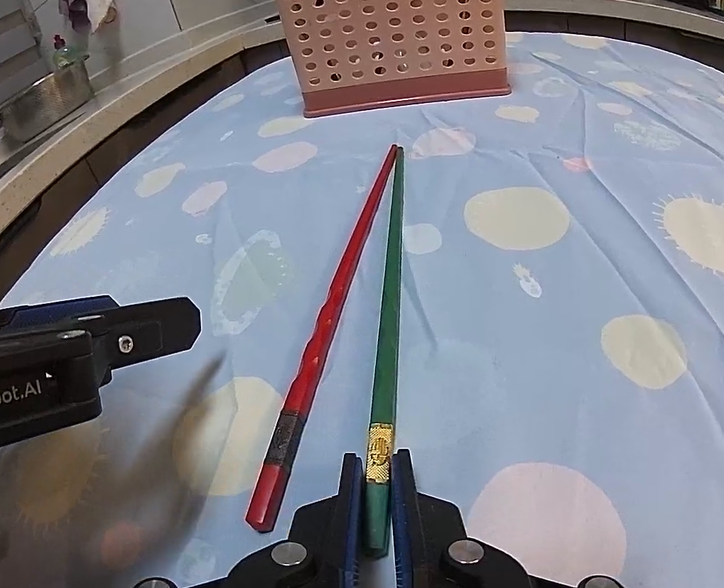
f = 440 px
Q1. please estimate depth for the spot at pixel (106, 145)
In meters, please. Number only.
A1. 0.543

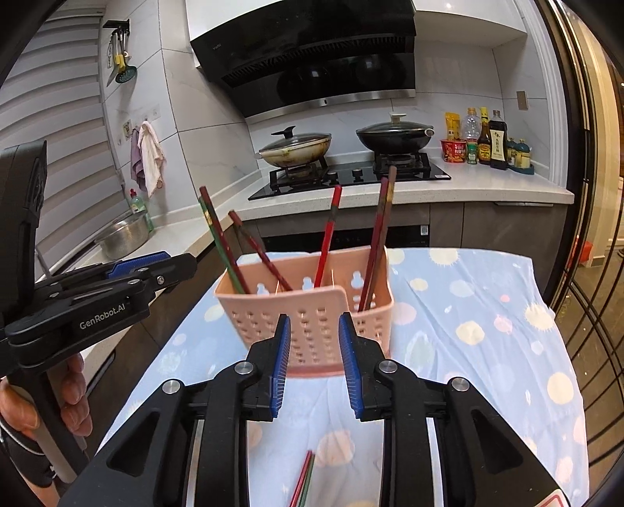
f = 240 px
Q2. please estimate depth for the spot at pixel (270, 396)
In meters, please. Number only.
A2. 0.070

